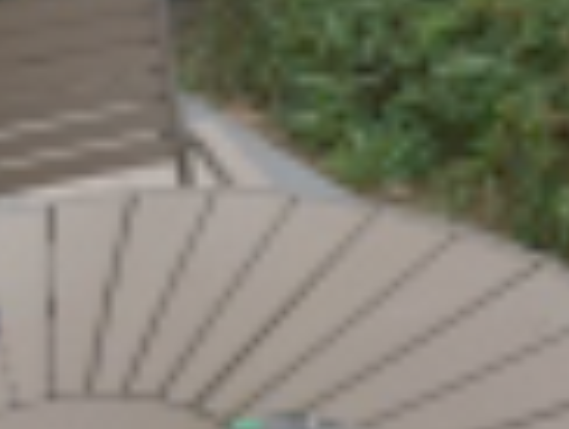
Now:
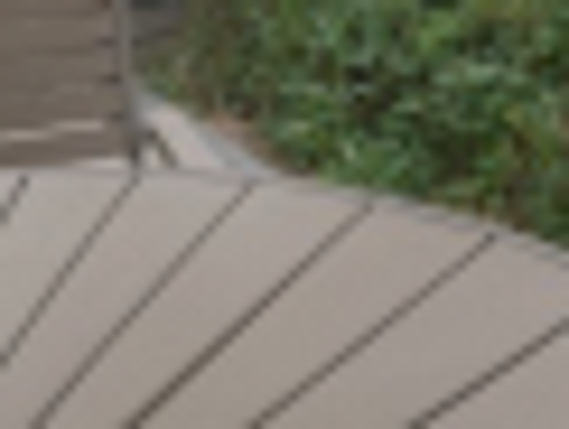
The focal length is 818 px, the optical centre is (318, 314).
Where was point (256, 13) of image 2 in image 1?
[266, 11]
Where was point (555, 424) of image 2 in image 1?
[486, 350]
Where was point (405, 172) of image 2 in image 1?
[408, 153]
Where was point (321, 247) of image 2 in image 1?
[345, 245]
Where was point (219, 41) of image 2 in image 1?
[232, 35]
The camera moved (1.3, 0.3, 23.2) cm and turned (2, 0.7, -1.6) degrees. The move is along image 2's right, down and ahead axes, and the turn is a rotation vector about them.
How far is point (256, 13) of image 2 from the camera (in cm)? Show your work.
In image 1: (266, 11)
Lens distortion: too large to triangulate
Depth by eye ≈ 256.5 cm
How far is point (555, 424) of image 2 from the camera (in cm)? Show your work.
In image 1: (486, 350)
Lens distortion: too large to triangulate
Depth by eye ≈ 30.8 cm
